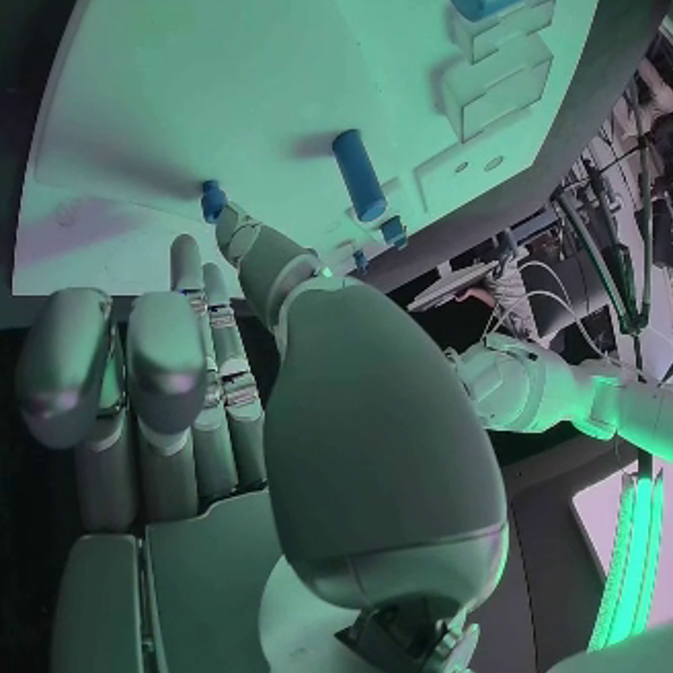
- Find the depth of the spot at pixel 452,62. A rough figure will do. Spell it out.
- twelve centimetres
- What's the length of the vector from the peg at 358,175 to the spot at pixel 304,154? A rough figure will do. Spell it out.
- four centimetres
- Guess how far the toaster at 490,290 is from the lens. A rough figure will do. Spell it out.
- not in view
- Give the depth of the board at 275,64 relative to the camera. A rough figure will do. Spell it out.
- nine centimetres
